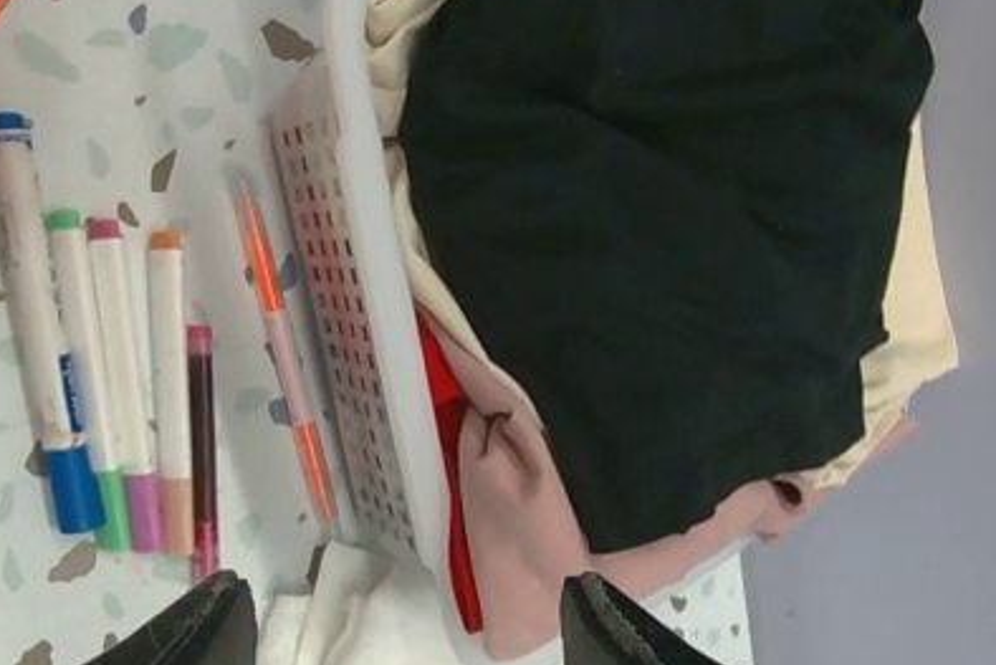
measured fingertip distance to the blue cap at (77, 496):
233 mm
